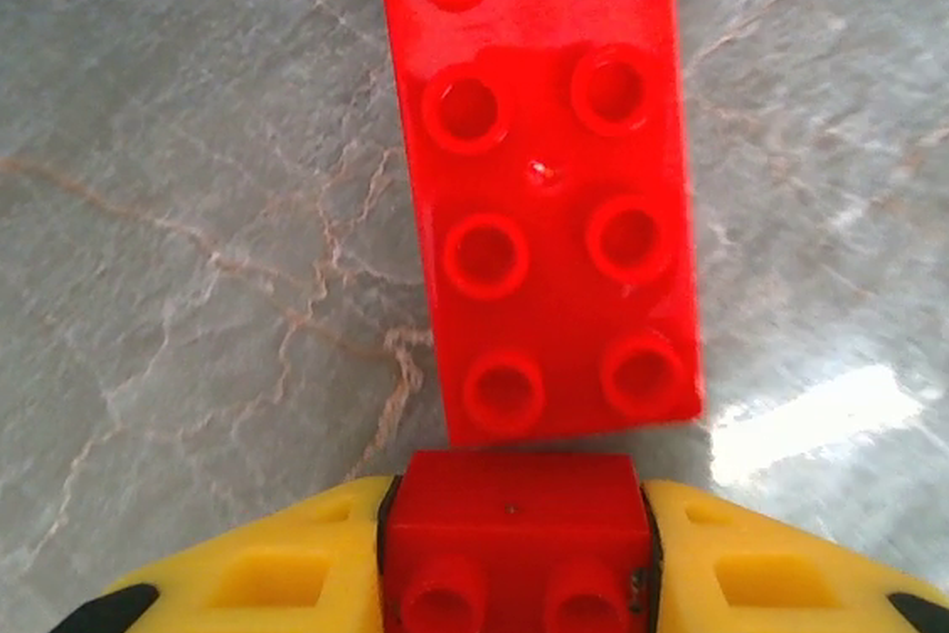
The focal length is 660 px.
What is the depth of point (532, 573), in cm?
7.5
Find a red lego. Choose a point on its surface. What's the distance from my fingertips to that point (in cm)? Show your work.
Where the fingertips would meet: at (518, 517), depth ≈ 9.4 cm
Red lego: at (530, 5), depth ≈ 7.0 cm
Ahead = object depth - fingertip depth = 7.0 - 9.4 = -2.4 cm
Right of the fingertips ≈ 0.1 cm
Down from the fingertips ≈ -6.3 cm
Total distance = sqrt(ahead^2 + right^2 + down^2) = sqrt((-2.4)^2 + 0.1^2 + (-6.3)^2) = 6.7 cm
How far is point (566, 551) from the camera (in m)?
0.074
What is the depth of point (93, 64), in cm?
9.2
